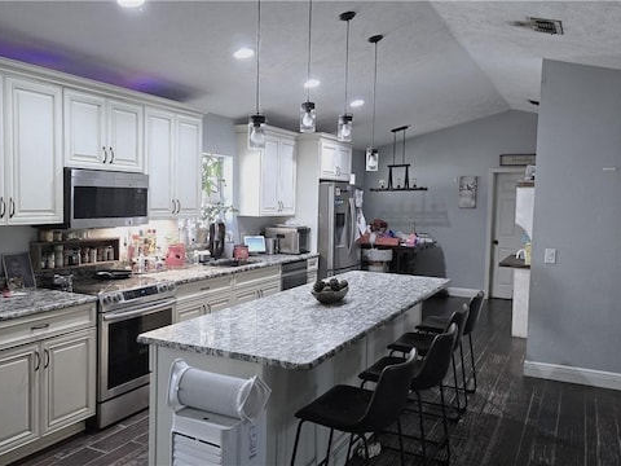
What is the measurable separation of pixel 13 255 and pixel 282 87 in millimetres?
2745

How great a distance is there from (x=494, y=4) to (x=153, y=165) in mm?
2698

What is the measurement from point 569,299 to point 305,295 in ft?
7.96

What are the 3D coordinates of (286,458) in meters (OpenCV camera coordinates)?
(-0.11, 1.07, 2.59)

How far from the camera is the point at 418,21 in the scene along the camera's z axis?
4170 millimetres

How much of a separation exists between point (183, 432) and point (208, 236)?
11.5ft

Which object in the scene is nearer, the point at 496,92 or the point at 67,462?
the point at 67,462

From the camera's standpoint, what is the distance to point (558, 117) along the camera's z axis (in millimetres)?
4622

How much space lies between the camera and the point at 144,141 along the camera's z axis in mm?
4209

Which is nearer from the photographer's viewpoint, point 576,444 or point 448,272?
point 576,444

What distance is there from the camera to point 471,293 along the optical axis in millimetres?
8477

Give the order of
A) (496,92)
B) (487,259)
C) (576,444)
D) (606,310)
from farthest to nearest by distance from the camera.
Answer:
(487,259) → (496,92) → (606,310) → (576,444)

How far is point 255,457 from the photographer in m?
2.22

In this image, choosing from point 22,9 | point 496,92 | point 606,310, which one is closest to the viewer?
point 22,9

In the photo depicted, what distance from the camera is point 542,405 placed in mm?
4126

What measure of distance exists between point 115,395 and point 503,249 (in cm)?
642

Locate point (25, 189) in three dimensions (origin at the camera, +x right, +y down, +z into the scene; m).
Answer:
(-1.75, -0.27, 3.32)

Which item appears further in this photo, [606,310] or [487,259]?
[487,259]

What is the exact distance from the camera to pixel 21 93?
128 inches

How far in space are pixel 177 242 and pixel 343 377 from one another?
251 centimetres

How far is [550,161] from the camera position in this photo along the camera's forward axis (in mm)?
4644

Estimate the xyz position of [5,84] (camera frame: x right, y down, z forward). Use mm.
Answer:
(-1775, -863, 3142)

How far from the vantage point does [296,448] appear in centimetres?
250
